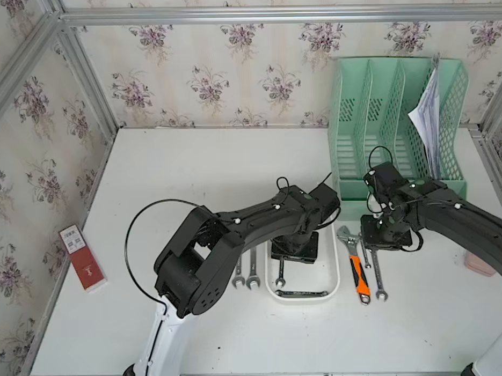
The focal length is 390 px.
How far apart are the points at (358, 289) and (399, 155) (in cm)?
44.3
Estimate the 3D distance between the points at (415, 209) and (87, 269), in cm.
74.9
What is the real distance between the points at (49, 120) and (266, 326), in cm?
71.4
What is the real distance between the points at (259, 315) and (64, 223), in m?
0.548
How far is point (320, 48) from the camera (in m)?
1.080
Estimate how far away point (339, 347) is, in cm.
82.8
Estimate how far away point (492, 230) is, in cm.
52.8
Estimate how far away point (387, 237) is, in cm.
77.8
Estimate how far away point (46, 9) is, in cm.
92.6
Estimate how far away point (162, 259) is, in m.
0.557
